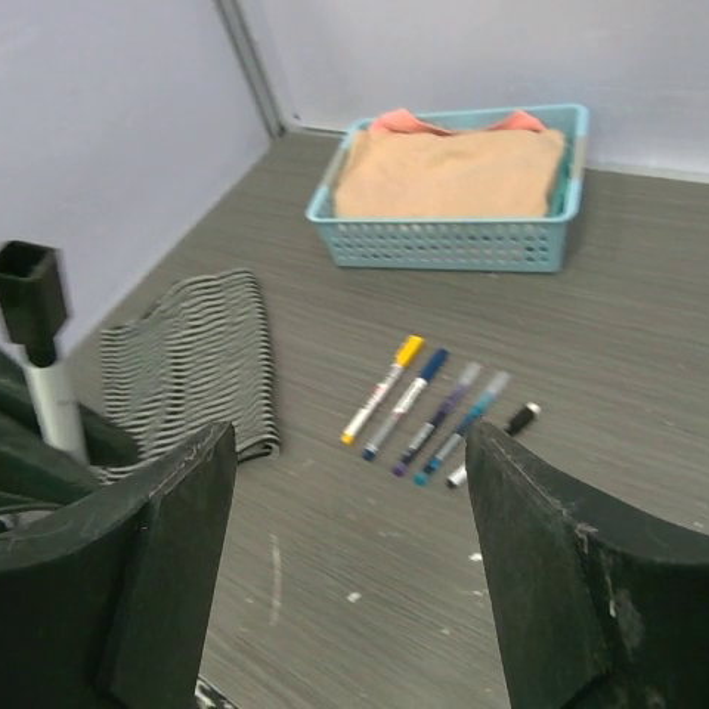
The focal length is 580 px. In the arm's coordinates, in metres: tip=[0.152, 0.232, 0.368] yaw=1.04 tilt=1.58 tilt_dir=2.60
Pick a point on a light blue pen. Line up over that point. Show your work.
Light blue pen: at (501, 377)
Where the gripper would land: (480, 698)
Gap right in the picture ≈ 0.060 m
Gap up in the picture ≈ 0.273 m
Picture right, in the arm's axes = (cos(yaw), sin(yaw)) = (cos(1.04), sin(1.04)) = (0.506, 0.862)
Picture up, in the arm's axes = (-sin(yaw), cos(yaw)) = (-0.862, 0.506)
Move = gap right × picture right + gap up × picture up = 0.060 × (0.506, 0.862) + 0.273 × (-0.862, 0.506) = (-0.205, 0.190) m
Target = tip + move = (0.152, 0.232) + (-0.205, 0.190) = (-0.053, 0.422) m
Distance to move = √((-0.205)² + 0.190²) = 0.280 m
Lined up to begin with (within 0.02 m)? 0.280 ≥ 0.02, so no
